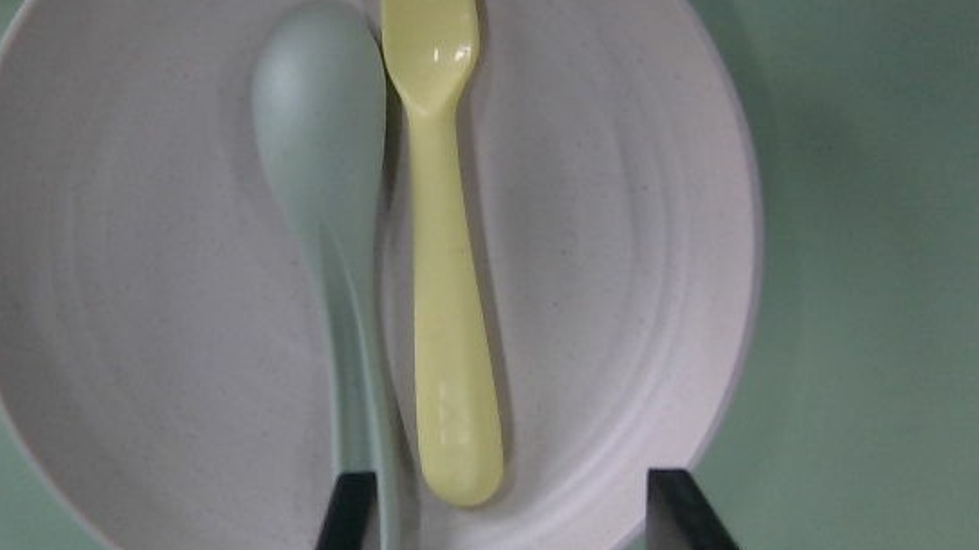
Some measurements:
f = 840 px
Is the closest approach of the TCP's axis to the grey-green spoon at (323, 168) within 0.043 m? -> no
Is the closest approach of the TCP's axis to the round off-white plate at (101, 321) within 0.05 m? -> no
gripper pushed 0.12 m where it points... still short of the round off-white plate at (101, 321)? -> no
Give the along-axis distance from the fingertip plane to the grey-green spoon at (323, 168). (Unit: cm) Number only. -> 6
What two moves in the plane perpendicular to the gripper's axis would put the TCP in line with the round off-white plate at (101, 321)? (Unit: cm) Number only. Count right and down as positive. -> [-11, -2]
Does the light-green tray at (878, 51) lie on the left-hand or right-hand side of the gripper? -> right
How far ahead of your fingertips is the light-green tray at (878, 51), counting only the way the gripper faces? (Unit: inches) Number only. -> 3
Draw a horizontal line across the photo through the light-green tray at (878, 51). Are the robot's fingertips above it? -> no
